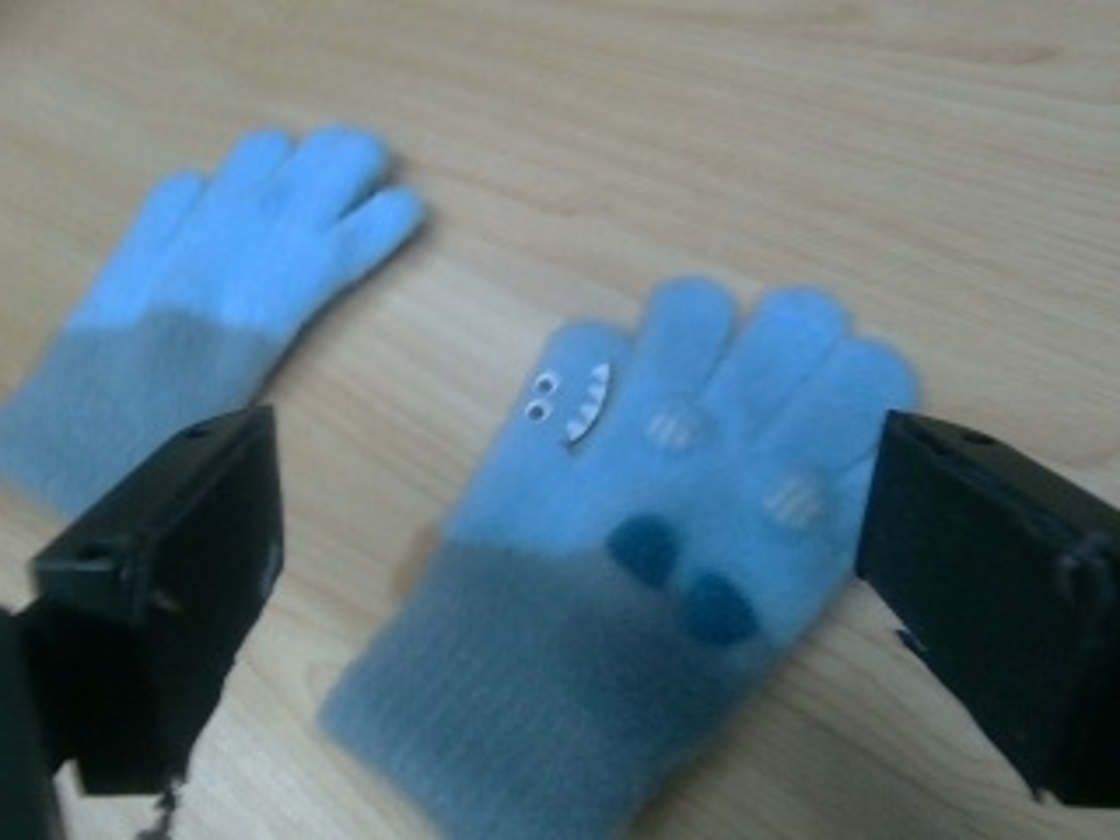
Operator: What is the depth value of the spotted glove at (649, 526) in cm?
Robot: Approx. 15.9 centimetres
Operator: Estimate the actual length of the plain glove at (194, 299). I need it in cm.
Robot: Approx. 12.7 centimetres
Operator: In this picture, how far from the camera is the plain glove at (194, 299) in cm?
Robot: Approx. 19.8 centimetres
